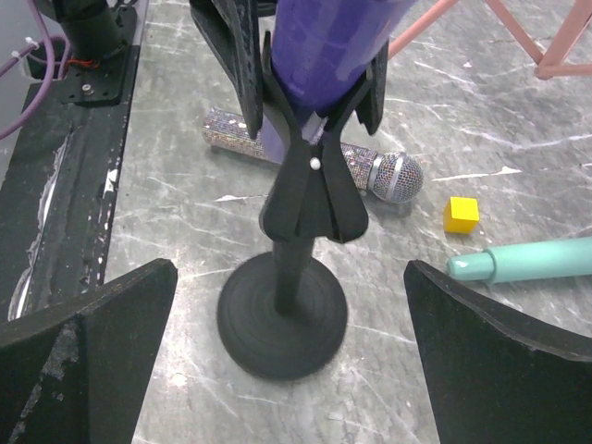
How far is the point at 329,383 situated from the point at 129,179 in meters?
0.291

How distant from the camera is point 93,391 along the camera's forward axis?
9.5cm

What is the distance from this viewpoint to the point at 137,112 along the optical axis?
48.5 centimetres

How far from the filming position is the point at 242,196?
0.417 metres

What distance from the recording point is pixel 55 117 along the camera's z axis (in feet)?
1.558

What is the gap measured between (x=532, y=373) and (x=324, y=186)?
0.100 meters

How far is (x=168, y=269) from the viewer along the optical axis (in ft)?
0.485

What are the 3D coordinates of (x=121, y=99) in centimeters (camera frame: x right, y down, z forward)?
(-21.5, -15.1, 49.5)

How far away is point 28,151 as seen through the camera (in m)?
0.448

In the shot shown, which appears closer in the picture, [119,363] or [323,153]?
[119,363]

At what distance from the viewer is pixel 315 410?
309 millimetres

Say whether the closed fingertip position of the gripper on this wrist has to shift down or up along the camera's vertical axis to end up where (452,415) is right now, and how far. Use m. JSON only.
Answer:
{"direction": "down", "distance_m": 0.032}

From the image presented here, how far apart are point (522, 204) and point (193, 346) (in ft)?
1.139

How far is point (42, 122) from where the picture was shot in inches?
18.54

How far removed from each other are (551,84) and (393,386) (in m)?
0.436

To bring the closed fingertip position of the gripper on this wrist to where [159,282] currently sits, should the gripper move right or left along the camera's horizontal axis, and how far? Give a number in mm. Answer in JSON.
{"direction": "left", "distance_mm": 43}

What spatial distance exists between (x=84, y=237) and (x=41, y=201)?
2.73 inches

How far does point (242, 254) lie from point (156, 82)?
10.91 inches

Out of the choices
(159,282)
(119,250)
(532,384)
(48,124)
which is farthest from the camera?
(48,124)

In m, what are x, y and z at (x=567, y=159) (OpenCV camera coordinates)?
(0.302, -0.069, 0.437)

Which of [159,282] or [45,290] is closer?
[159,282]

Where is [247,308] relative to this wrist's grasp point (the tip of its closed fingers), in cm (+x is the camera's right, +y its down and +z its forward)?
(-3.7, 5.4, 18.8)

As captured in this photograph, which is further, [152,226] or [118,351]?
[152,226]

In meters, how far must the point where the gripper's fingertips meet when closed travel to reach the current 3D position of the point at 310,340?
0.194

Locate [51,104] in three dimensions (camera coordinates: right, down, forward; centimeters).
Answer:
(-29.6, -14.2, 48.6)

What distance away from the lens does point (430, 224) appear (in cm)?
39.6

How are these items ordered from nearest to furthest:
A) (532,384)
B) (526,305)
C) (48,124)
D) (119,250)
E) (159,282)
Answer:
(532,384)
(159,282)
(526,305)
(119,250)
(48,124)
